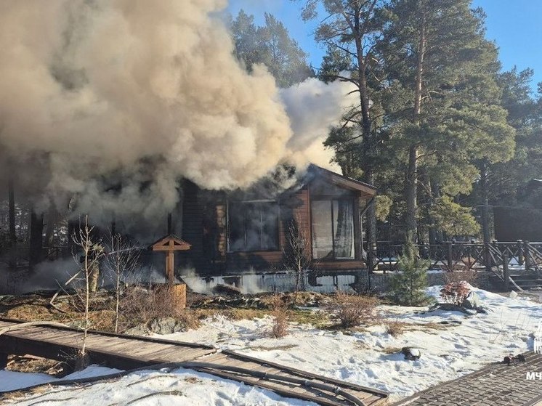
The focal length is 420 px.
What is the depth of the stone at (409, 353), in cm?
670.3
